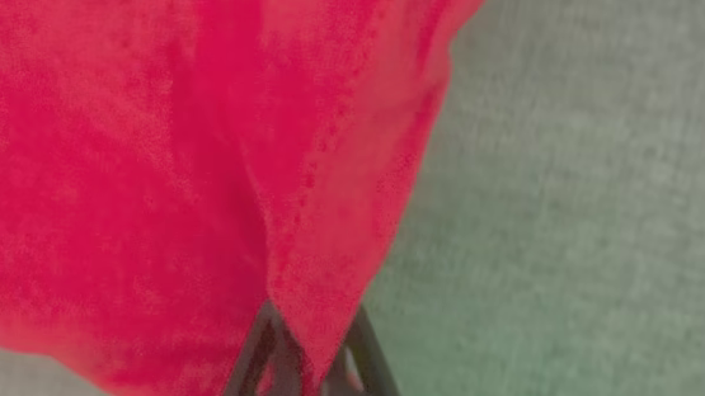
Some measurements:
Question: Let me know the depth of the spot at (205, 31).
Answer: Roughly 9.7 cm from the viewpoint.

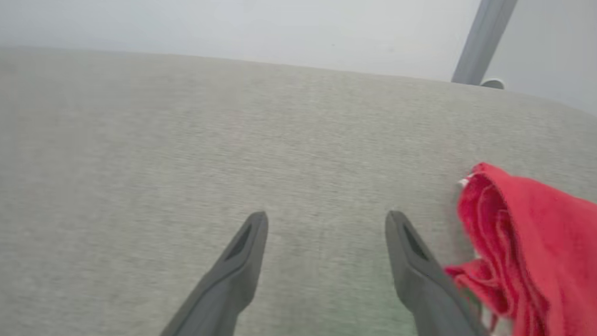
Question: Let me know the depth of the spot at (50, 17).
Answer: Roughly 51.6 cm from the viewpoint.

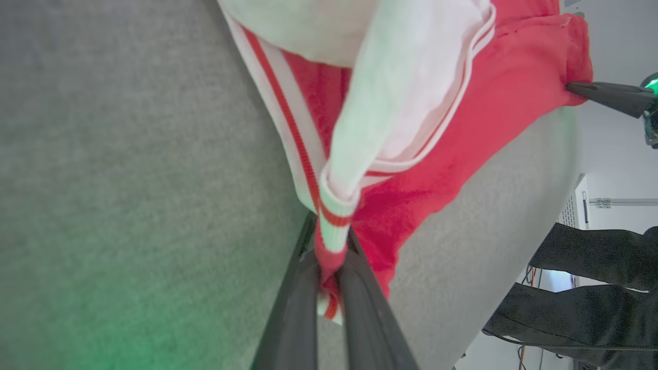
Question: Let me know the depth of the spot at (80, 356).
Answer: Roughly 7.7 cm from the viewpoint.

